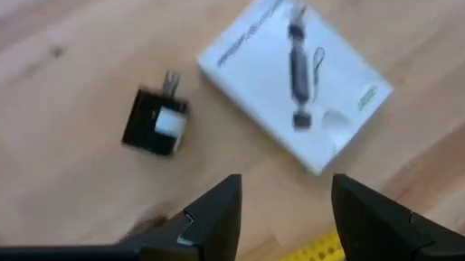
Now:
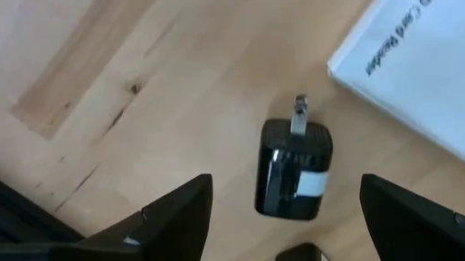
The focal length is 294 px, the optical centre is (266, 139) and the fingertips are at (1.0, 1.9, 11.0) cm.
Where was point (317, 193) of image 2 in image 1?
[173, 133]
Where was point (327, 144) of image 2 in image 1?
[185, 101]
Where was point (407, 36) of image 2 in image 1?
[241, 49]
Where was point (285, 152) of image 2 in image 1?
[153, 98]
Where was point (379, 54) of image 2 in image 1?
[224, 56]
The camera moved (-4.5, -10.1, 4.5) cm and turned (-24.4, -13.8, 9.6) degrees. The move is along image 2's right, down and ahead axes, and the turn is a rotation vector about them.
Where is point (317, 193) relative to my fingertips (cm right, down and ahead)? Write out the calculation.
Match in image 1: (173, 133)
Lens distortion: small
With the camera's turn undone = (173, 133) rotated by (24.4, 13.8, -9.6) degrees = (232, 13)
Shift in y = 13 - 193 = -180 px
Pixels from centre = 13 - 139 = -126 px
Depth = (focal length * move down - pixels from centre * move ahead) / shift = (294 * (-10.1) - (-126) * 4.5) / (-180) = (-2969.4 - (-567)) / (-180) = -2402.4 / (-180) = 13.3 cm
Right of the camera = (x - centre x) * depth / focal length = (317 - 266) * 13.3 / 294 = 2.3 cm
Down from the camera = (y - centre y) * depth / focal length = (193 - 139) * 13.3 / 294 = 2.4 cm
Offset = (right, down, depth) - fingertips = (2.3, 2.4, 13.3) - (1.0, 1.9, 11.0) = (1.3, 0.5, 2.3) cm
Would the fingertips close on that exact spot? no
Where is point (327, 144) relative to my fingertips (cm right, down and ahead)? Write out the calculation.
Match in image 1: (185, 101)
Lens distortion: small
With the camera's turn undone = (185, 101) rotated by (24.4, 13.8, -9.6) degrees = (235, -27)
Shift in y = -27 - 144 = -171 px
Pixels from centre = -27 - 139 = -166 px
Depth = (focal length * move down - pixels from centre * move ahead) / shift = (294 * (-10.1) - (-166) * 4.5) / (-171) = (-2969.4 - (-747)) / (-171) = -2222.4 / (-171) = 13.0 cm
Right of the camera = (x - centre x) * depth / focal length = (327 - 266) * 13.0 / 294 = 2.7 cm
Down from the camera = (y - centre y) * depth / focal length = (144 - 139) * 13.0 / 294 = 0.2 cm
Offset = (right, down, depth) - fingertips = (2.7, 0.2, 13.0) - (1.0, 1.9, 11.0) = (1.7, -1.7, 2.0) cm
Would the fingertips close on that exact spot? no
